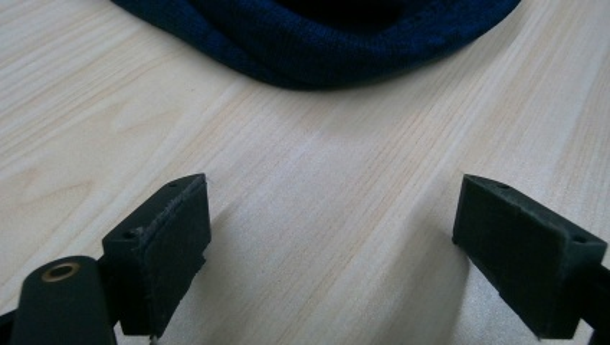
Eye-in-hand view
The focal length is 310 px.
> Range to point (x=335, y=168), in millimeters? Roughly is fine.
119
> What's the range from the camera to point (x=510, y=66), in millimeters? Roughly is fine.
145
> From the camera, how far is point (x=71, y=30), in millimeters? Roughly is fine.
151
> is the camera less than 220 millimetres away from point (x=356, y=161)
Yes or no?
yes
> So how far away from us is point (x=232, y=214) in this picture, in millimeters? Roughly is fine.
110
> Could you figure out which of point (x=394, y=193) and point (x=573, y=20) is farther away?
point (x=573, y=20)
